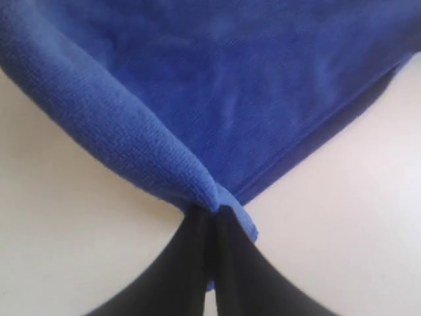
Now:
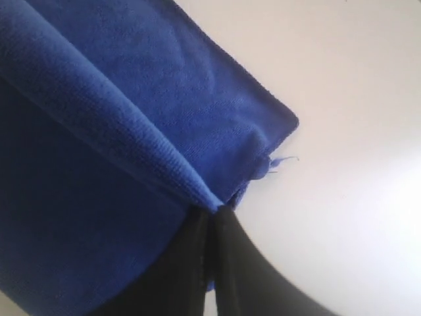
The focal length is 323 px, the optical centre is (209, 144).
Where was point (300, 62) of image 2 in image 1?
out of view
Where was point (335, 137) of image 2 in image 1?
out of view
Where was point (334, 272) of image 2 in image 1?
out of view
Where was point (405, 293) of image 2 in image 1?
out of view
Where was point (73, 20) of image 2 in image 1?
out of view
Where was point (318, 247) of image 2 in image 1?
out of view
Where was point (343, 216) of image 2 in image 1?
out of view
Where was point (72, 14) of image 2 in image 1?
out of view
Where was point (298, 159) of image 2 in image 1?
out of view
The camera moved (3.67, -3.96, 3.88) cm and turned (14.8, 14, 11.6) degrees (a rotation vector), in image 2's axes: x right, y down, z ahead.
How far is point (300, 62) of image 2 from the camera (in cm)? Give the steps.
In image 1: out of view, so can't triangulate
Estimated depth: about 27.3 cm
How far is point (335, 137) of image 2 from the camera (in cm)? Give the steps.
In image 1: out of view, so can't triangulate
Estimated depth: about 26.1 cm
